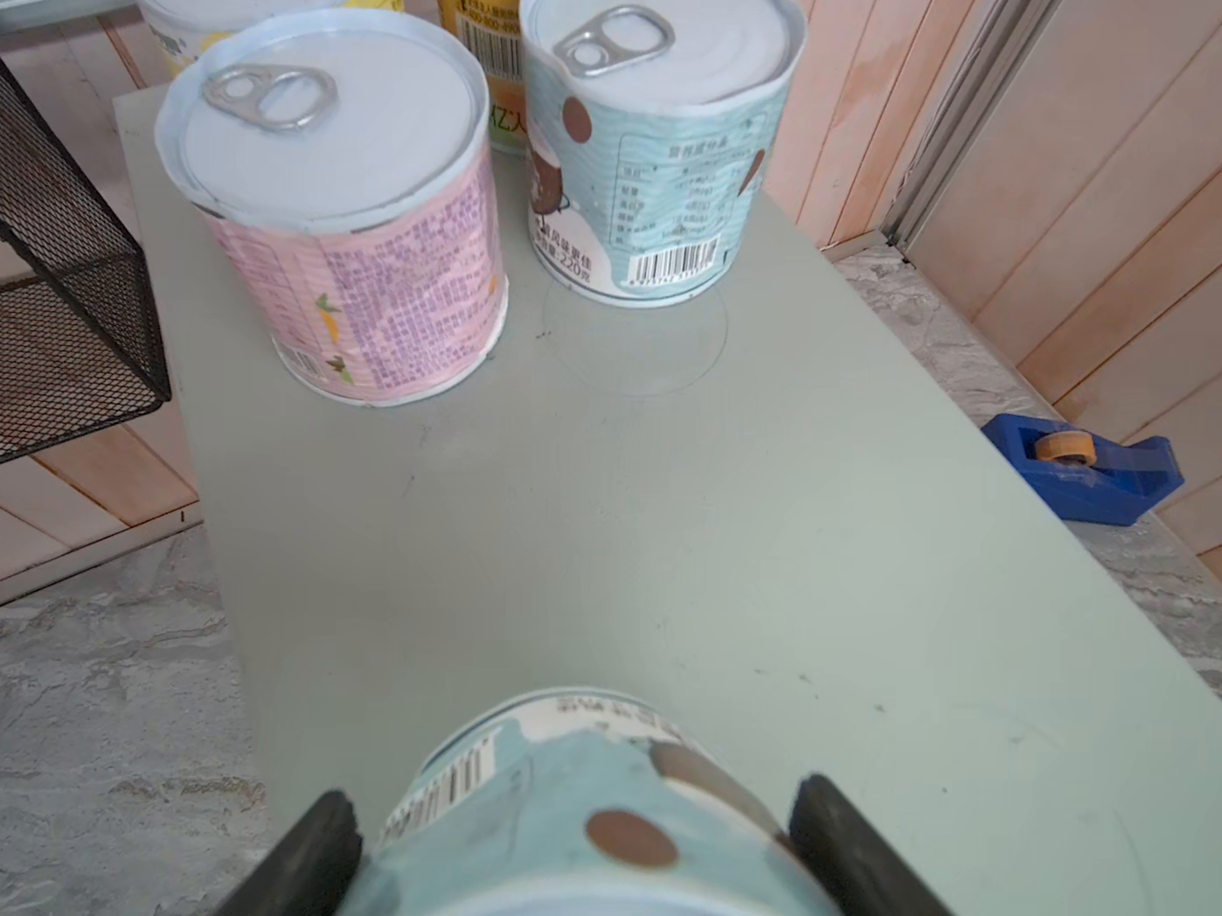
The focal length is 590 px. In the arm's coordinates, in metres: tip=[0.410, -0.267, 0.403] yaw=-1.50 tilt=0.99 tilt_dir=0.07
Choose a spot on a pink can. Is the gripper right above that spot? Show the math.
Pink can: at (322, 128)
Going straight down, the gripper lands at: (566, 822)
Offset right in the picture ≈ -0.056 m
Offset up in the picture ≈ 0.132 m
Picture right, in the arm's axes = (cos(yaw), sin(yaw)) = (cos(-1.50), sin(-1.50)) = (0.071, -0.997)
Picture up, in the arm's axes = (-sin(yaw), cos(yaw)) = (0.997, 0.071)
Move = offset right × picture right + offset up × picture up = -0.056 × (0.071, -0.997) + 0.132 × (0.997, 0.071) = (0.128, 0.065) m
Target = tip + move = (0.410, -0.267) + (0.128, 0.065) = (0.538, -0.202) m
Distance to move = √(0.128² + 0.065²) = 0.144 m
Lined up (within 0.02 m)? 0.144 ≥ 0.02, so no
